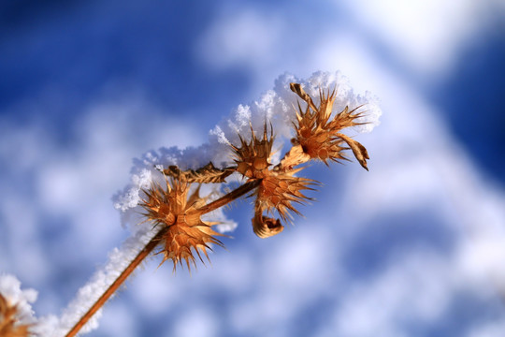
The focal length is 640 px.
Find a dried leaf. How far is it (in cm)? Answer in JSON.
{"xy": [356, 150], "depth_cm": 17.8}
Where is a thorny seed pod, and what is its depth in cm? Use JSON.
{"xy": [180, 221], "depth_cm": 17.2}
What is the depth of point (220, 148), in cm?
18.3
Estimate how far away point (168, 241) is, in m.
0.173
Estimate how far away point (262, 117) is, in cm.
18.5
